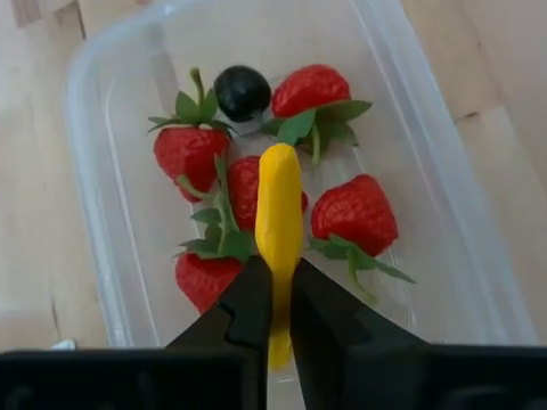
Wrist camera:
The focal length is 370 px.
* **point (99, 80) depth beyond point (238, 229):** 72 mm
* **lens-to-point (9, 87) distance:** 274 mm
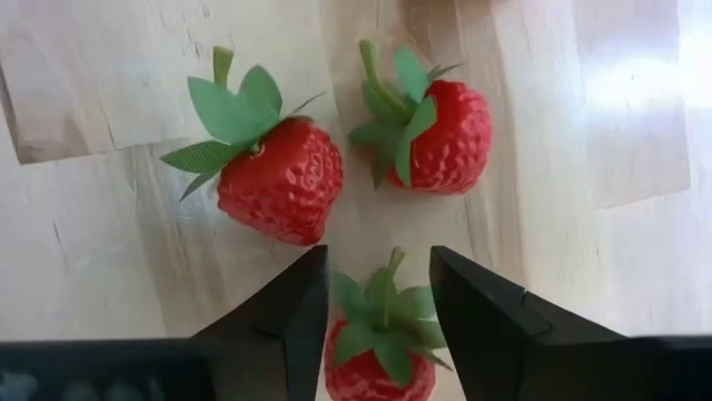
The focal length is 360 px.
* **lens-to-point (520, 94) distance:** 122 mm
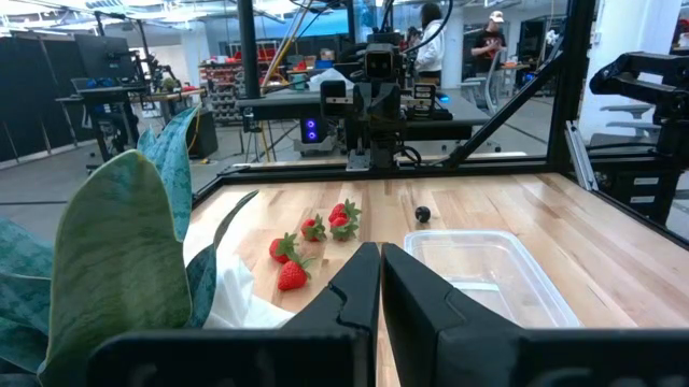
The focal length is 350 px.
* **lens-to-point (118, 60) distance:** 3633 mm
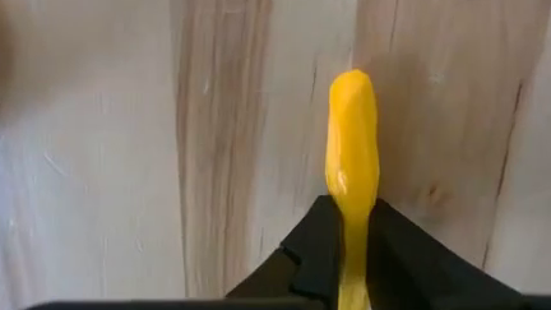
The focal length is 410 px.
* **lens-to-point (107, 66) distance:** 116 mm
